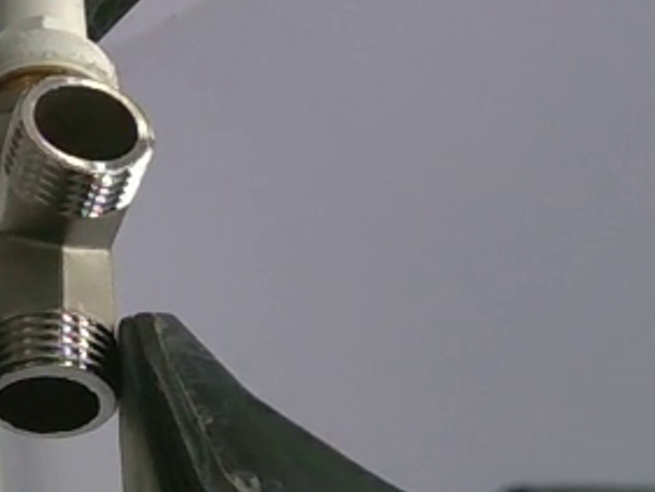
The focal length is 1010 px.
- lens-to-point 409,50 distance (meters): 0.873
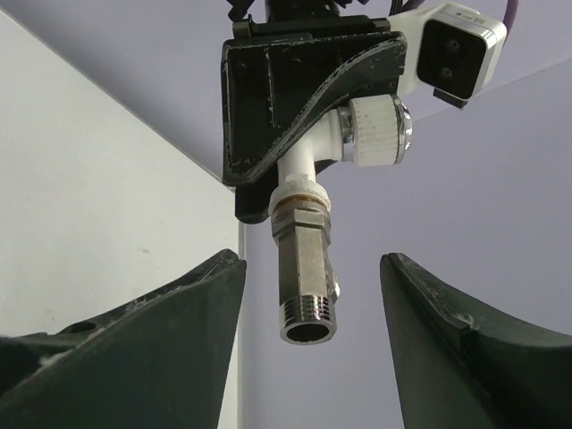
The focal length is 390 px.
- lens-to-point 305,57 distance (meters): 0.207
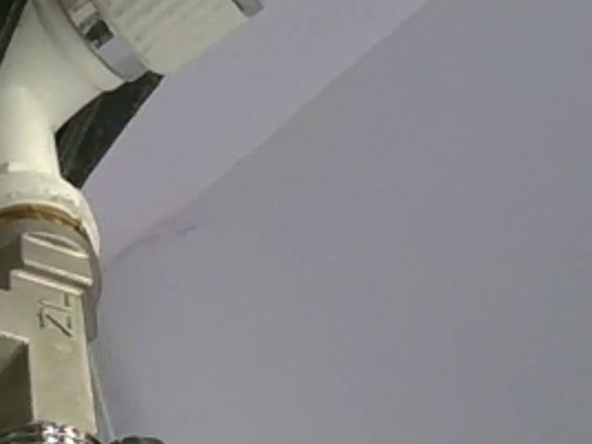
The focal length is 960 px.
- lens-to-point 451,127 distance (meters): 0.885
